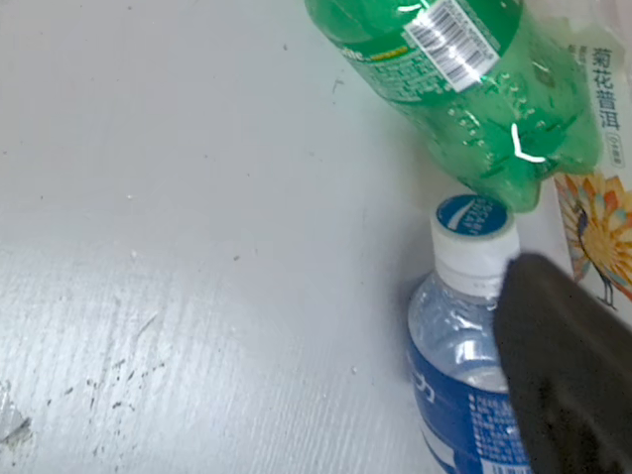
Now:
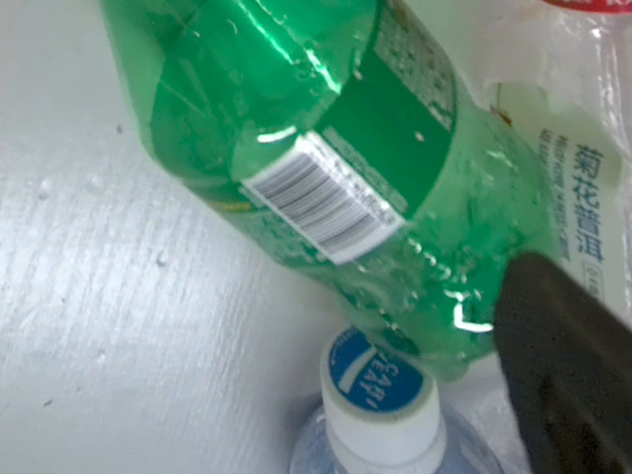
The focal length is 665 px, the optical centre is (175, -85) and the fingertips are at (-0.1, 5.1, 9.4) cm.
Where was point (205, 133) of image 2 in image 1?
[368, 4]
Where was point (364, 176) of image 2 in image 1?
[475, 23]
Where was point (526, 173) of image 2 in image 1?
[563, 69]
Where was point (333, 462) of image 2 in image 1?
[442, 284]
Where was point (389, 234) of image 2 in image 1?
[489, 69]
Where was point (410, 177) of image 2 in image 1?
[500, 29]
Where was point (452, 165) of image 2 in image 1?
[521, 36]
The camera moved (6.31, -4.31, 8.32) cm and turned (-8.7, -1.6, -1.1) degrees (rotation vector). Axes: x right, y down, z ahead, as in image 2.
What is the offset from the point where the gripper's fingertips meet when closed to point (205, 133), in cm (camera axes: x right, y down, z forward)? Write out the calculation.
In image 1: (368, 4)
Lens distortion: small
With the camera's turn undone = (368, 4) rotated by (8.7, 1.6, 1.1) degrees = (386, -93)
Disparity in y = -93 - 133 = -226 px
Pixels from centre = -93 - (-85) = -8 px
Depth = (focal length * move down - pixels from centre * move ahead) / disparity = (665 * (-4.31) - (-8) * 8.32) / (-226) = (-2866.15 - (-66.56)) / (-226) = -2799.59 / (-226) = 12.4 cm
Right of the camera ~ 0.6 cm
Down from the camera ~ 3.8 cm
Offset = (right, down, depth) - fingertips = (0.6, 3.8, 12.4) - (-0.1, 5.1, 9.4) = (0.7, -1.3, 3.0) cm
Would closing now pinch that exact spot? no
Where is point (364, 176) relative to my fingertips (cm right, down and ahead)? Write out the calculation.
In image 1: (475, 23)
Lens distortion: small
With the camera's turn undone = (475, 23) rotated by (8.7, 1.6, 1.1) degrees = (492, -72)
Disparity in y = -72 - 176 = -248 px
Pixels from centre = -72 - (-85) = 13 px
Depth = (focal length * move down - pixels from centre * move ahead) / disparity = (665 * (-4.31) - 13 * 8.32) / (-248) = (-2866.15 - 108.16) / (-248) = -2974.31 / (-248) = 12.0 cm
Right of the camera ~ 3.4 cm
Down from the camera ~ 4.4 cm
Offset = (right, down, depth) - fingertips = (3.4, 4.4, 12.0) - (-0.1, 5.1, 9.4) = (3.5, -0.7, 2.6) cm
Would closing now pinch that exact spot? no
